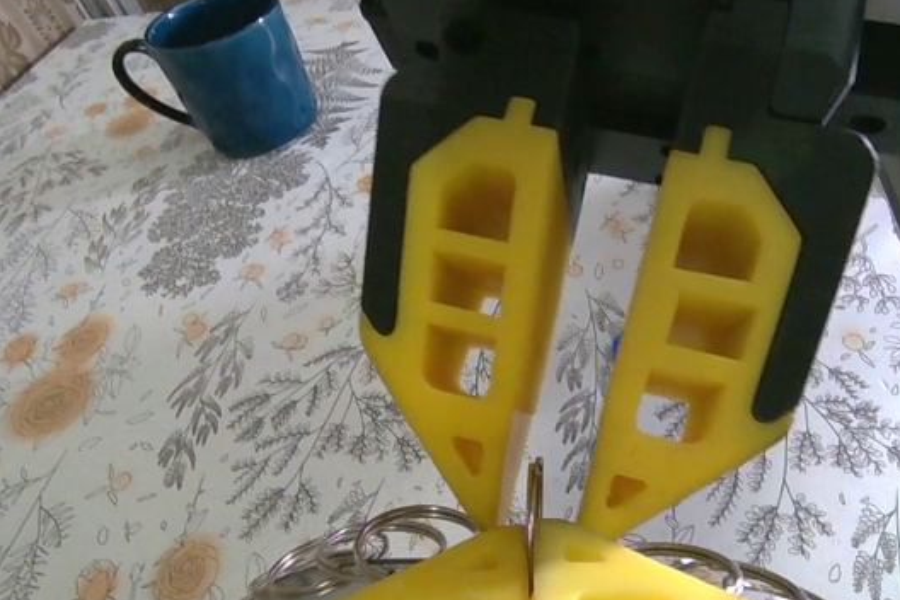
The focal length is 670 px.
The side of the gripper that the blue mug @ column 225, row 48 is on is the left.
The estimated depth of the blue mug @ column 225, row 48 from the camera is 40.3cm.
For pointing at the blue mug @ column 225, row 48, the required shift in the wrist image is up.
